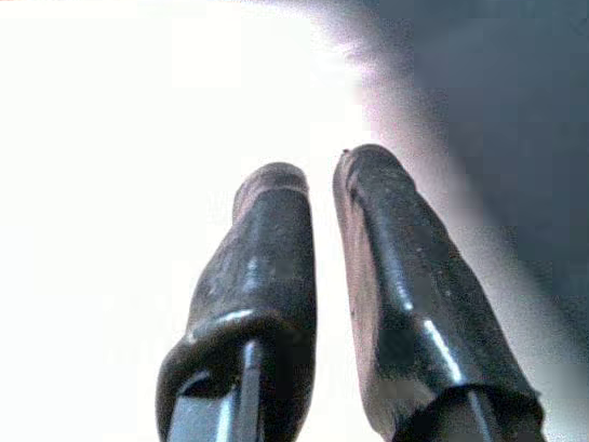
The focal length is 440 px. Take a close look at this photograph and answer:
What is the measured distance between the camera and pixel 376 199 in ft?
0.231

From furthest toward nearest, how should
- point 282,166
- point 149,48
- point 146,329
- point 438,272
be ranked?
point 149,48
point 146,329
point 282,166
point 438,272

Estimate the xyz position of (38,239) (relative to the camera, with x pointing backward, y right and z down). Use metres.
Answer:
(-0.258, -0.152, 0.011)

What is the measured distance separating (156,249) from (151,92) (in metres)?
0.173

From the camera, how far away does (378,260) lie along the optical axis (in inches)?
2.41

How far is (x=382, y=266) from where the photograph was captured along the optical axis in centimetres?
6.1

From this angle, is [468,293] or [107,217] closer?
[468,293]

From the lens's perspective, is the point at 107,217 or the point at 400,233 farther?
the point at 107,217

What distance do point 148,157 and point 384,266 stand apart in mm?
296

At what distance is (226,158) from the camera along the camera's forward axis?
13.55 inches

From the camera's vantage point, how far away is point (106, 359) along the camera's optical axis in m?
0.225

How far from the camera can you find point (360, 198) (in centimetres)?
7.4

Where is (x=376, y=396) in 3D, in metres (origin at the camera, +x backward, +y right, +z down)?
(-0.065, 0.012, 0.026)

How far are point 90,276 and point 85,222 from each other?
0.136 feet

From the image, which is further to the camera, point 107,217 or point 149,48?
point 149,48

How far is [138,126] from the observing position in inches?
13.55

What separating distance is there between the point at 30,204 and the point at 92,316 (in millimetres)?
91

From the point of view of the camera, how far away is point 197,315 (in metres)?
0.064

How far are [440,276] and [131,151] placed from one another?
1.009 feet

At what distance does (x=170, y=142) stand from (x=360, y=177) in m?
0.291

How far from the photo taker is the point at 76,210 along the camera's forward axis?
278mm

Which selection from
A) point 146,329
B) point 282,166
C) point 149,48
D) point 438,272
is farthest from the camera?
point 149,48

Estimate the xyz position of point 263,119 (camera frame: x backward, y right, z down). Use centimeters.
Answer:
(-39.2, -2.9, -9.3)
